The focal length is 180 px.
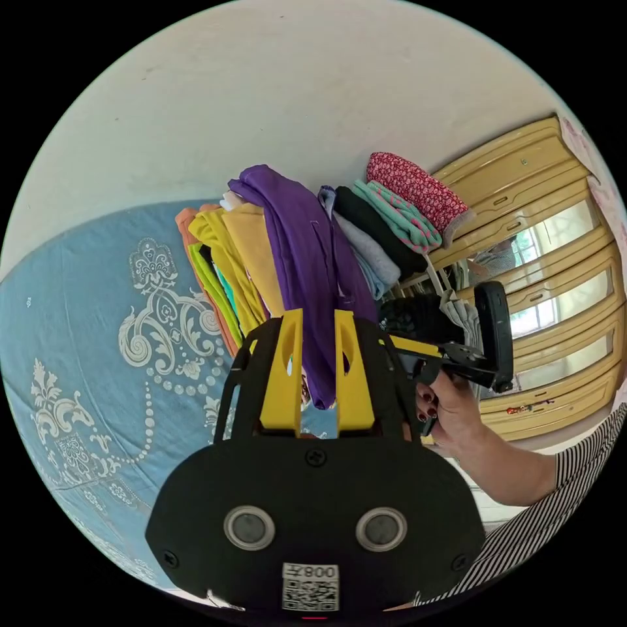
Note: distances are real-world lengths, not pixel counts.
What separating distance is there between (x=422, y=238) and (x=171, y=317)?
50.7cm

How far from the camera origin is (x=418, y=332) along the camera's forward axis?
394 mm

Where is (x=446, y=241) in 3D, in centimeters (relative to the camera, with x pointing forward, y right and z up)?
(32.9, 29.4, 17.1)

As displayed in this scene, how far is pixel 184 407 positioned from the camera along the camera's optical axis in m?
0.209

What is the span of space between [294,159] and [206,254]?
12.28 inches

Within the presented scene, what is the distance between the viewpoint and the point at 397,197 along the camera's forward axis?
36.0cm

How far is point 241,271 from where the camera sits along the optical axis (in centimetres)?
18.9

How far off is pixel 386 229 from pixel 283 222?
0.322m

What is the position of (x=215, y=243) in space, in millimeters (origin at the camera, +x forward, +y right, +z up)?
(189, -119, 88)

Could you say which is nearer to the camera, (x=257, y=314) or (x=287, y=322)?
(x=287, y=322)

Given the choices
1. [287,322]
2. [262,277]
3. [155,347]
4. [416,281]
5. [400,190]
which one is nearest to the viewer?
[287,322]

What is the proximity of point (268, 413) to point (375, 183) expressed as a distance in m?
0.515

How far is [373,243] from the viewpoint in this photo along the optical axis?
40.2cm

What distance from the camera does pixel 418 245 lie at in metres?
0.366

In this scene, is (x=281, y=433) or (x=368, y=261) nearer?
(x=281, y=433)

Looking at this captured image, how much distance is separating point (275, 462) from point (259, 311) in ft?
0.561

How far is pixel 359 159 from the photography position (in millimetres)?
386

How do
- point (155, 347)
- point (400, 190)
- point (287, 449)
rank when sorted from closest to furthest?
point (287, 449) < point (155, 347) < point (400, 190)

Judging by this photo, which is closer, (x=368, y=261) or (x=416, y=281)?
(x=368, y=261)

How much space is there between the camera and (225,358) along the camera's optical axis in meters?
0.267

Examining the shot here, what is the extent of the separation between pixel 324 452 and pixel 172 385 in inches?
10.70

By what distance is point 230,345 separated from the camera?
254mm

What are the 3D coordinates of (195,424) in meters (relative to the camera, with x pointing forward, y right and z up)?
(0.210, -0.179, -0.160)
